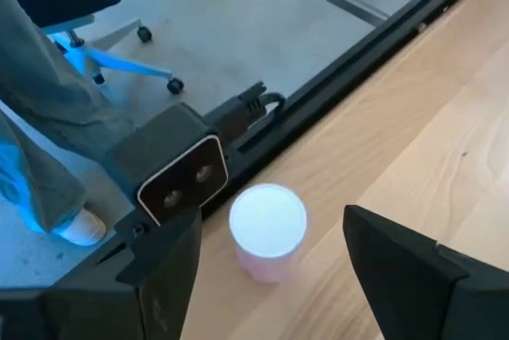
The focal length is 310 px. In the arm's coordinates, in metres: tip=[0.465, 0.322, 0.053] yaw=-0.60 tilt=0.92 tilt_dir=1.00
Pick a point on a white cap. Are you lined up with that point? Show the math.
White cap: pixel (268, 227)
Going straight down, the gripper lands at: (279, 222)
Error right in the picture ≈ -0.004 m
Error up in the picture ≈ -0.004 m
Picture right, in the arm's axes = (cos(yaw), sin(yaw)) = (cos(-0.60), sin(-0.60)) = (0.825, -0.565)
Picture up, in the arm's axes = (-sin(yaw), cos(yaw)) = (0.565, 0.825)
Move = error right · picture right + error up · picture up = -0.004 · (0.825, -0.565) + (-0.004) · (0.565, 0.825) = (-0.006, -0.001) m
New position = tip + move = (0.465, 0.322) + (-0.006, -0.001) = (0.459, 0.321) m
Length of the move = √((-0.006)² + (-0.001)²) = 0.006 m
Lined up (within 0.02 m)? 0.006 < 0.02, so yes
